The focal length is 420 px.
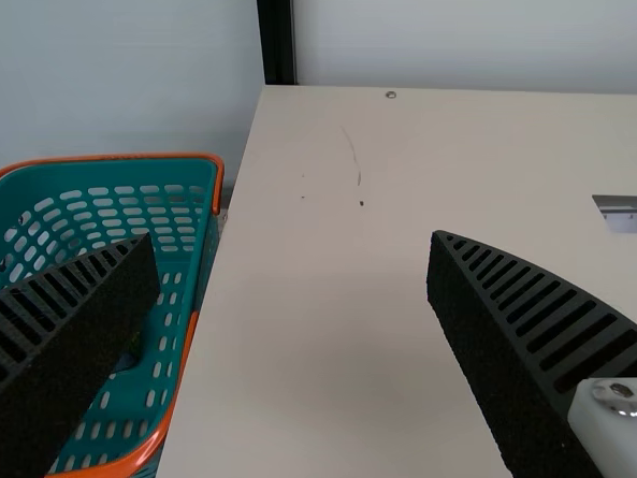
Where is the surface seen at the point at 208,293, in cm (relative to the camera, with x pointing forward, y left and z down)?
(34.1, 8.9, 4.5)

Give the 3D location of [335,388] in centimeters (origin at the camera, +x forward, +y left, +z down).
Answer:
(28.8, -1.2, 10.3)

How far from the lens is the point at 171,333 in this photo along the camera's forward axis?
1.872 feet

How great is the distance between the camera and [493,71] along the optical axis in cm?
58.6

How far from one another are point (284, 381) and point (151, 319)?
0.360 m

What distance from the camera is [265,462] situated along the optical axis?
0.259m

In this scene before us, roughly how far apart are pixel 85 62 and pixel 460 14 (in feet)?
1.711

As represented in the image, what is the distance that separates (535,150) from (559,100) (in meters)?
0.127

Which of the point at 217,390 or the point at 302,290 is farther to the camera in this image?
the point at 302,290

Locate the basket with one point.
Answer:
[138, 203]

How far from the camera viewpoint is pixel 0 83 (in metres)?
0.623

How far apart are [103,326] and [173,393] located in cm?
22.8

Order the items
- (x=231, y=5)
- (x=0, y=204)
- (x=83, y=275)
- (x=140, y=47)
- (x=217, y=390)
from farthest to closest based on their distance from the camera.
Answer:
(x=140, y=47)
(x=231, y=5)
(x=0, y=204)
(x=217, y=390)
(x=83, y=275)

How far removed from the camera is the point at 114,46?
0.578 meters

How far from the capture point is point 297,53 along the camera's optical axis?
1.893 feet

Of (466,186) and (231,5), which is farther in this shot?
(231,5)

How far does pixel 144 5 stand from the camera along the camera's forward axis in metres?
0.538

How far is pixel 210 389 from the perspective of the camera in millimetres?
289
